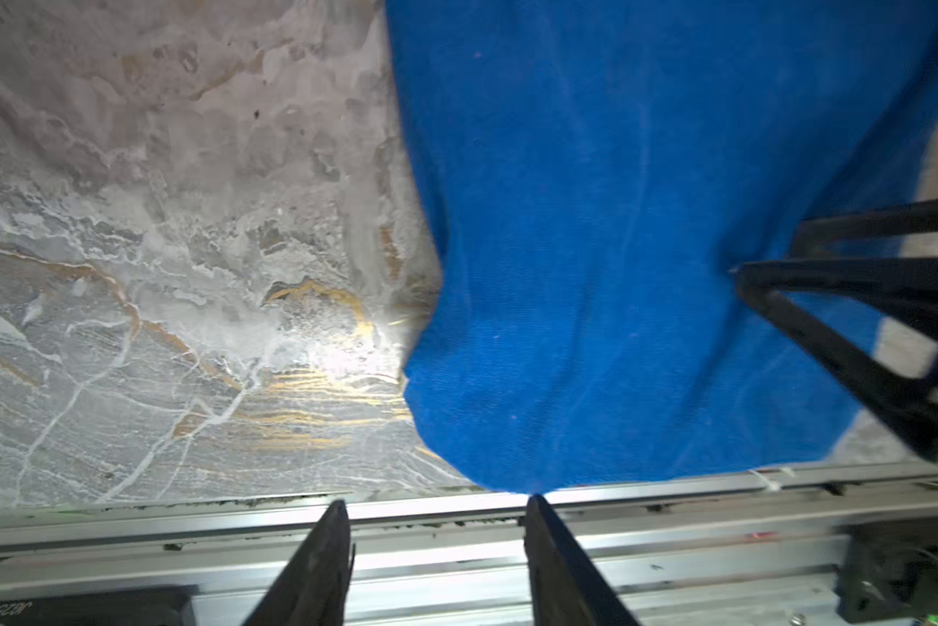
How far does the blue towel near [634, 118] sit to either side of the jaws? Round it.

For the blue towel: 3 in to the right.

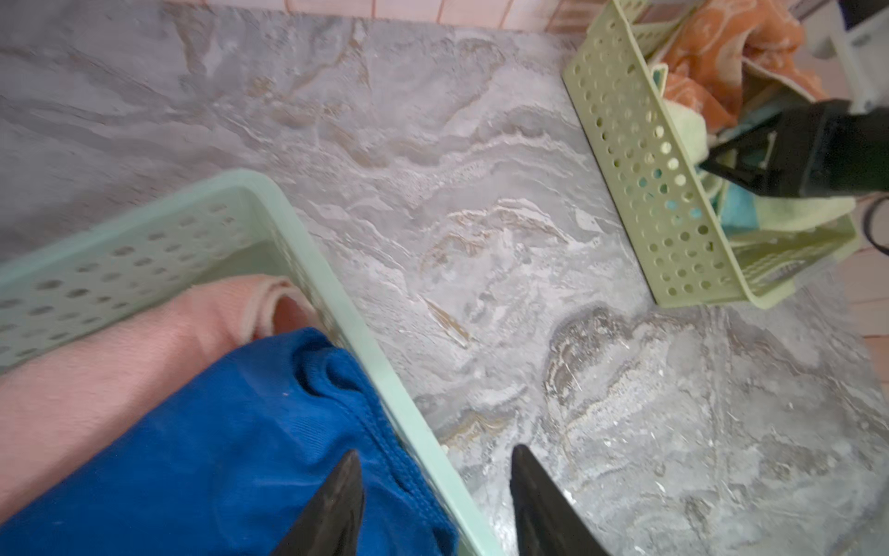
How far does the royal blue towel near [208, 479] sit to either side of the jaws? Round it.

For the royal blue towel near [208, 479]: 5 in to the left.

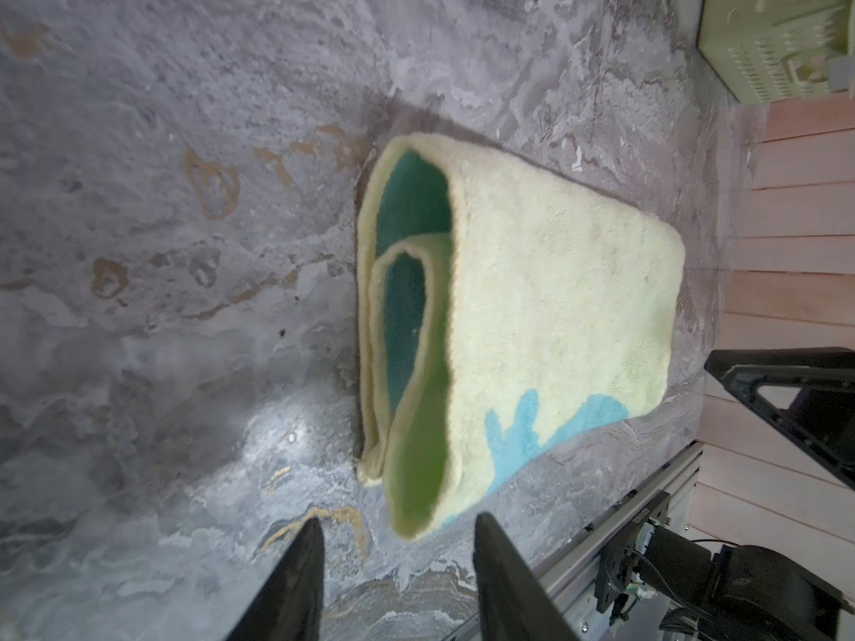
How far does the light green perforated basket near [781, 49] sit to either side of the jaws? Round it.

For the light green perforated basket: 12 in to the right.

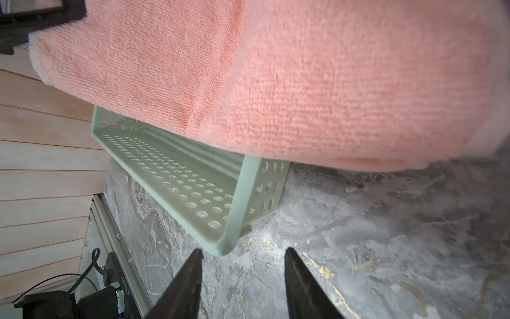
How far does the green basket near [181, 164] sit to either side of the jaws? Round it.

For the green basket: 3 in to the left.

